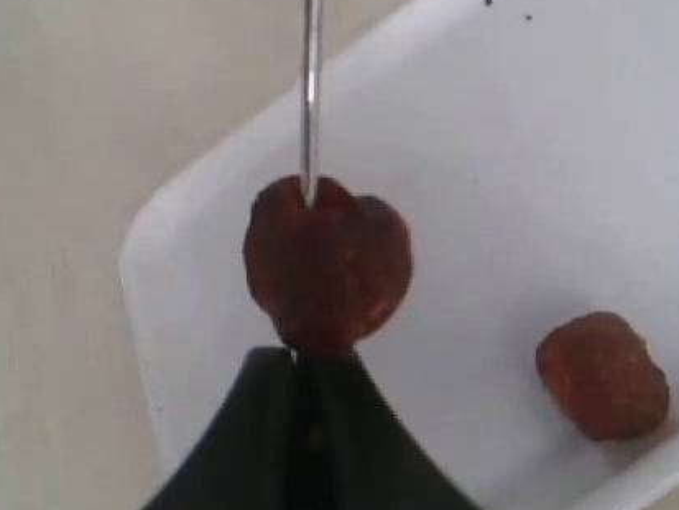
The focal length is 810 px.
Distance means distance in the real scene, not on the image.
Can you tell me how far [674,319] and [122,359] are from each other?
6.99 inches

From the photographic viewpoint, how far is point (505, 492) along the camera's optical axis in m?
0.19

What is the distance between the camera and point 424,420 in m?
0.21

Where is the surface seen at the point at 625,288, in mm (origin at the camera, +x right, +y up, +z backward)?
(68, -8, -201)

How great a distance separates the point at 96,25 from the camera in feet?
1.57

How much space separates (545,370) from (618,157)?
75 mm

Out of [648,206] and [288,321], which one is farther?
[648,206]

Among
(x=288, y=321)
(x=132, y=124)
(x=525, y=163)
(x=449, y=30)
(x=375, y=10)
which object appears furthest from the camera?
(x=132, y=124)

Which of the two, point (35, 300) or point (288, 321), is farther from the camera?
point (35, 300)

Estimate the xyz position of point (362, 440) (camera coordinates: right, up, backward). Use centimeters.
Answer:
(0.2, -2.0, -9.1)

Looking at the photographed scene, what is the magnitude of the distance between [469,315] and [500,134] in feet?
0.21

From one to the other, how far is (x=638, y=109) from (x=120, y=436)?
184 millimetres

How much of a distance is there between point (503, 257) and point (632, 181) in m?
0.04

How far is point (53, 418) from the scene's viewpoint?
28.2cm

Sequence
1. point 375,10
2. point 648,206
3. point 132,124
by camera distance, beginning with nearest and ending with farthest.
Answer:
point 648,206, point 375,10, point 132,124

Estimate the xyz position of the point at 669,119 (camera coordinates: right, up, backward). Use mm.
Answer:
(89, 37, -223)

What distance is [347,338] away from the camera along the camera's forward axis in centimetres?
11.0

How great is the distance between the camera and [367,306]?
11.0cm

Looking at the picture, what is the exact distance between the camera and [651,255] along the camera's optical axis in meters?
0.20

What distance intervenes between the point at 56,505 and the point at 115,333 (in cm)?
6.1

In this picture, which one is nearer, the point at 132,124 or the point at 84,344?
the point at 84,344

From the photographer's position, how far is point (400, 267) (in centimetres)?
11.5

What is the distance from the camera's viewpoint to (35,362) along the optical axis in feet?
1.01
